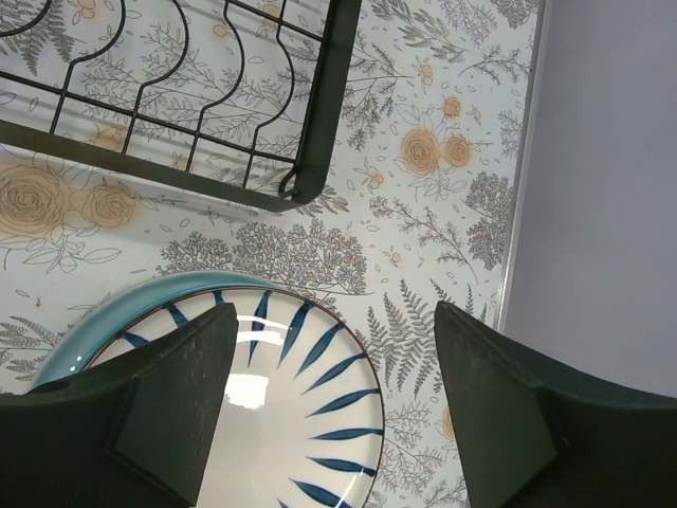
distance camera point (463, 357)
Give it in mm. About 116 millimetres.
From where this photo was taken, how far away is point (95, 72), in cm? About 25.1 centimetres.
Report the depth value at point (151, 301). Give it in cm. About 23.8 centimetres.
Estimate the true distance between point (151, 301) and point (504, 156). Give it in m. About 0.333 metres.
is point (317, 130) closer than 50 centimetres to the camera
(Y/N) Y.
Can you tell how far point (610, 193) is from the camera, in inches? About 14.3 inches.
